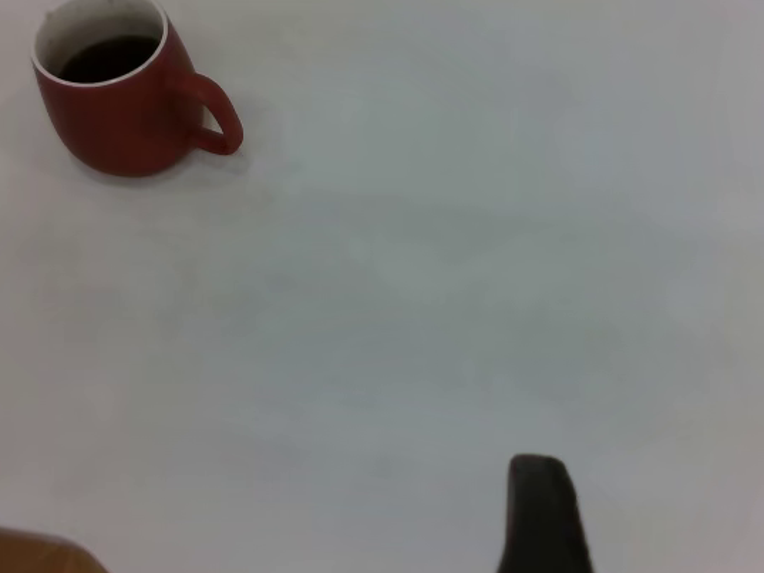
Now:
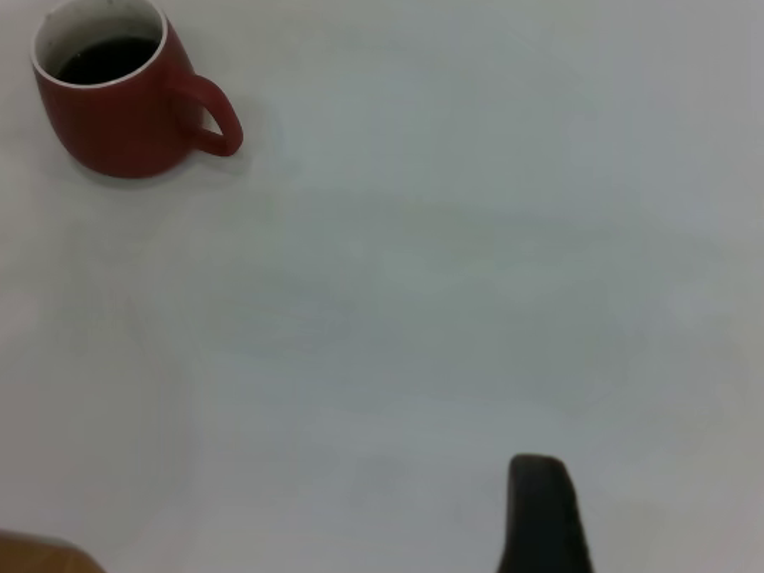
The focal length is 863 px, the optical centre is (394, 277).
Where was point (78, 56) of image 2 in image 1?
[79, 54]
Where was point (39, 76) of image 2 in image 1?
[39, 74]
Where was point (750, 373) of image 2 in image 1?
[749, 371]
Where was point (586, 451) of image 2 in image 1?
[585, 449]
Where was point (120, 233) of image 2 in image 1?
[120, 232]
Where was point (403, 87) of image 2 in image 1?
[403, 86]
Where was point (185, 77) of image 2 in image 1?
[185, 75]
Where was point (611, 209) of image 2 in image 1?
[610, 208]
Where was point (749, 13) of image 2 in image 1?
[748, 12]
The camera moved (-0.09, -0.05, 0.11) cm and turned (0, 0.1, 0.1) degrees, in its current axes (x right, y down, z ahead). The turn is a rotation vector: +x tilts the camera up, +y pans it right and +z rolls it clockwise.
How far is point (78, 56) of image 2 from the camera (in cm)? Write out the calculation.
Match in image 1: (79, 54)
Lens distortion: small
Corrected for the turn = (79, 54) rotated by (0, -0.1, -0.1) degrees = (77, 54)
Disparity in y = 54 - 56 = -2 px, too small to triangulate
Estimated depth: about 54.7 cm
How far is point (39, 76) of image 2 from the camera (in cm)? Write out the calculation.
Match in image 1: (39, 74)
Lens distortion: small
Corrected for the turn = (39, 74) rotated by (0, -0.1, -0.1) degrees = (37, 74)
Disparity in x = 37 - 39 = -2 px, too small to triangulate
Estimated depth: about 50.4 cm
